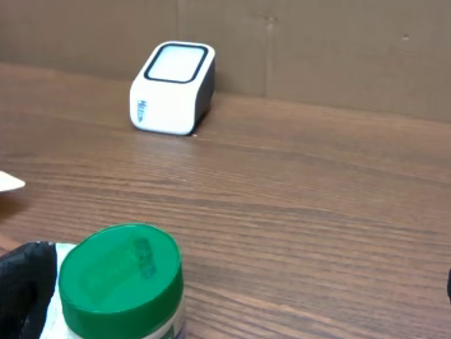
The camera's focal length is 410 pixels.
In which lateral direction, left or right, does the small white rounded-square scanner located at (173, 84) sit relative to the gripper?
=> Measured against the claw, the small white rounded-square scanner located at (173, 84) lies left.
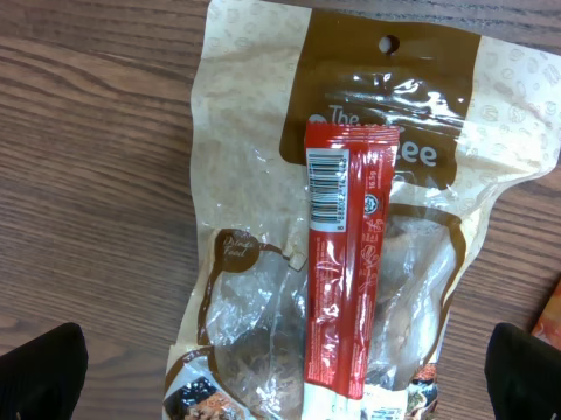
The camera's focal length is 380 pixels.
In which lateral direction, left or right, does the thin red plastic stick packet located at (352, 151) sit relative to the gripper?
=> Measured against the claw, the thin red plastic stick packet located at (352, 151) lies right.
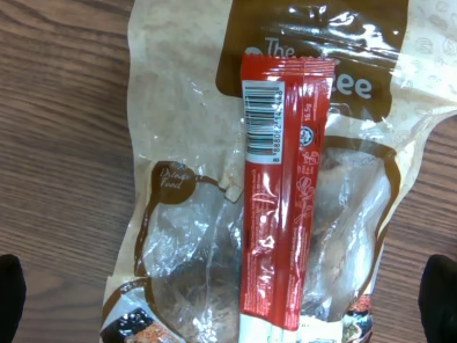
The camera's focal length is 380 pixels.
In which lateral direction, left or right, does the thin red plastic stick packet located at (287, 84) sit relative to the gripper?
=> Measured against the claw, the thin red plastic stick packet located at (287, 84) lies right.
